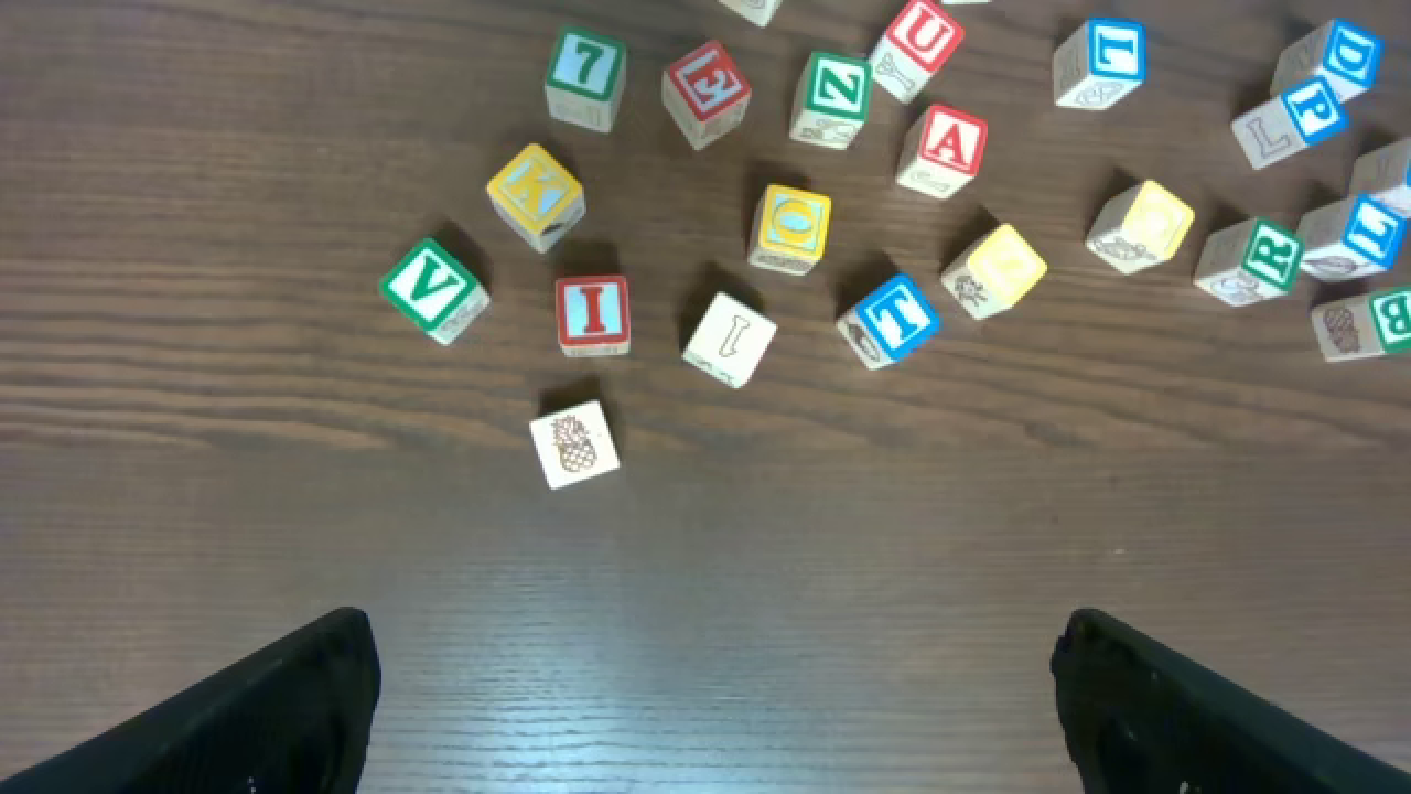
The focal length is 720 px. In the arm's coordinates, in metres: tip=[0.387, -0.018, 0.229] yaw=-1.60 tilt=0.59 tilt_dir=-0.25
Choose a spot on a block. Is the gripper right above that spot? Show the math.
Block: at (536, 190)
Going straight down, the gripper lands at: (633, 532)
Error right in the picture ≈ -0.045 m
Error up in the picture ≈ 0.146 m
Picture right, in the arm's axes = (cos(yaw), sin(yaw)) = (cos(-1.60), sin(-1.60)) = (-0.029, -1.000)
Picture up, in the arm's axes = (-sin(yaw), cos(yaw)) = (1.000, -0.029)
Move = error right × picture right + error up × picture up = -0.045 × (-0.029, -1.000) + 0.146 × (1.000, -0.029) = (0.147, 0.041) m
Goal = tip + move = (0.387, -0.018) + (0.147, 0.041) = (0.534, 0.023) m
Length of the move = √(0.147² + 0.041²) = 0.153 m
Lined up (within 0.02 m)? 0.153 ≥ 0.02, so no
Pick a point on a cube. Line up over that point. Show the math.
Cube: at (997, 272)
Going straight down, the gripper lands at: (633, 532)
Error right in the picture ≈ 0.164 m
Error up in the picture ≈ 0.121 m
Picture right, in the arm's axes = (cos(yaw), sin(yaw)) = (cos(-1.60), sin(-1.60)) = (-0.029, -1.000)
Picture up, in the arm's axes = (-sin(yaw), cos(yaw)) = (1.000, -0.029)
Move = error right × picture right + error up × picture up = 0.164 × (-0.029, -1.000) + 0.121 × (1.000, -0.029) = (0.116, -0.168) m
Goal = tip + move = (0.387, -0.018) + (0.116, -0.168) = (0.503, -0.186) m
Length of the move = √(0.116² + (-0.168)²) = 0.204 m
Lined up already (within 0.02 m)? 0.204 ≥ 0.02, so no
